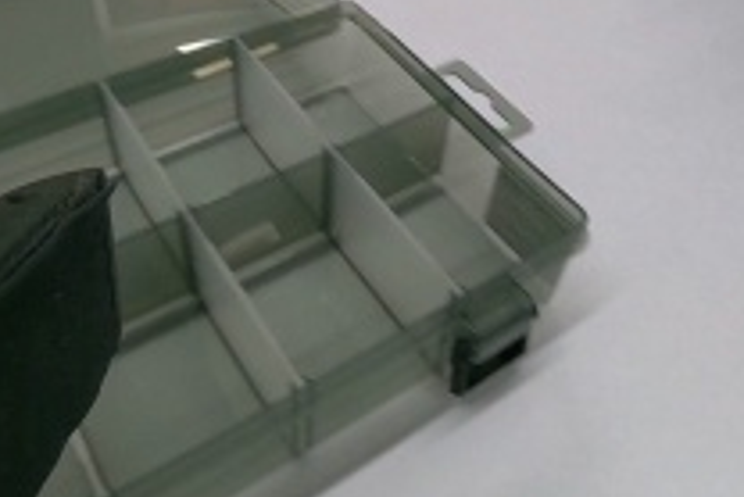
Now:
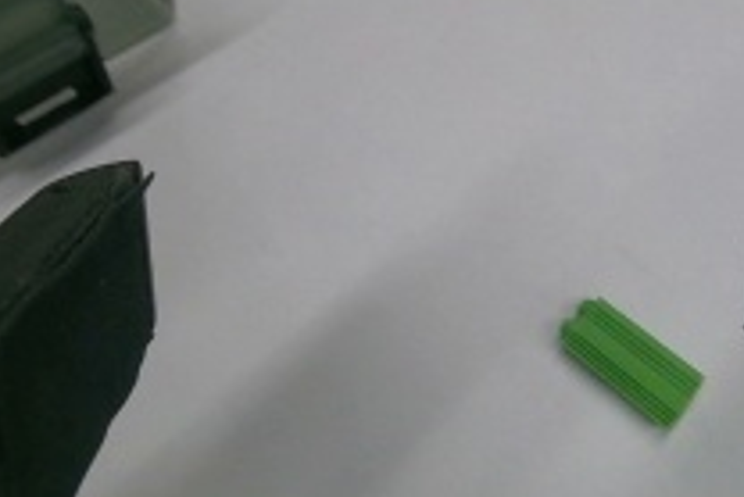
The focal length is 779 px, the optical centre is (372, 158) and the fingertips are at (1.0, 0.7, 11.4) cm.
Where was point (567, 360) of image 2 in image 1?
out of view
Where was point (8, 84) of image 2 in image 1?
[489, 353]
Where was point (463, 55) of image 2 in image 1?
out of view
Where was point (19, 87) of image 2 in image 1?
[491, 354]
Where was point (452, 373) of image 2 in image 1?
out of view
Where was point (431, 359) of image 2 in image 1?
out of view
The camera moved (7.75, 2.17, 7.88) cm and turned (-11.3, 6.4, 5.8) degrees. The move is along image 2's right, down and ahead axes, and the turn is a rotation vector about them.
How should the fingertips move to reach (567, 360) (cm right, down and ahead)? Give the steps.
In image 1: out of view, so can't triangulate
Estimated depth ≈ 14.7 cm
Right of the camera = (x − centre x) × depth ÷ focal length = (567 − 372) × 14.7 ÷ 779 = 3.7 cm
Down from the camera = (y − centre y) × depth ÷ focal length = (360 − 158) × 14.7 ÷ 779 = 3.8 cm
From the fingertips = (right, down, depth) − fingertips = (3.7, 3.8, 14.7) − (1.0, 0.7, 11.4) = (2.7, 3.1, 3.3) cm
Would closing now pinch that exact spot? no
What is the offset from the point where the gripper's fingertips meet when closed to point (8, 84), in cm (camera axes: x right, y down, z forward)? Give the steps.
In image 1: (489, 353)
Lens distortion: small
With the camera's turn undone = (489, 353) rotated by (11.3, -6.4, -5.8) degrees = (410, 186)
Shift in x = 410 − 8 = 402 px
Pixels from centre = 410 − 372 = 38 px
Depth = (focal length × move right − pixels from centre × move ahead) ÷ shift = (779 × 7.75 − 38 × 7.88) ÷ 402 = (6037.25 − 299.44) ÷ 402 = 5737.81 ÷ 402 = 14.3 cm
Right of the camera = (x − centre x) × depth ÷ focal length = (8 − 372) × 14.3 ÷ 779 = -6.7 cm
Down from the camera = (y − centre y) × depth ÷ focal length = (84 − 158) × 14.3 ÷ 779 = -1.4 cm
From the fingertips = (right, down, depth) − fingertips = (-6.7, -1.4, 14.3) − (1.0, 0.7, 11.4) = (-7.7, -2.1, 2.9) cm
Would closing now pinch that exact spot? no
